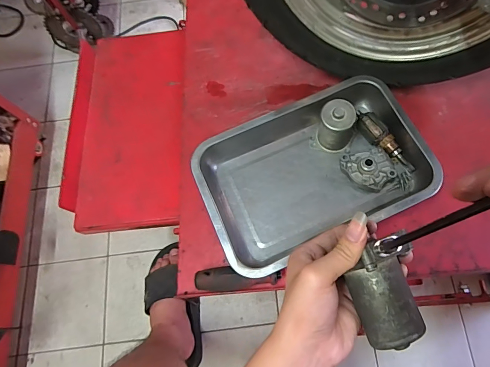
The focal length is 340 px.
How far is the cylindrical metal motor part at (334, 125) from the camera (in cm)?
49.7
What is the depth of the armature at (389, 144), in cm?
50.8
